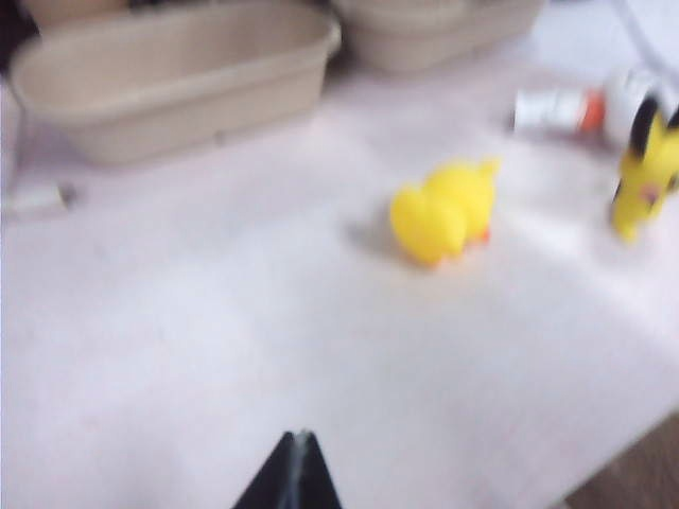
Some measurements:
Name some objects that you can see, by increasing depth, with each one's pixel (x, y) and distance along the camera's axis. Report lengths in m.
1. yellow pikachu figurine: [433, 222], 0.202 m
2. yellow pikachu figurine: [649, 167], 0.205 m
3. white round object: [625, 90], 0.264 m
4. beige plastic planter: [388, 35], 0.307 m
5. beige plastic planter: [126, 88], 0.324 m

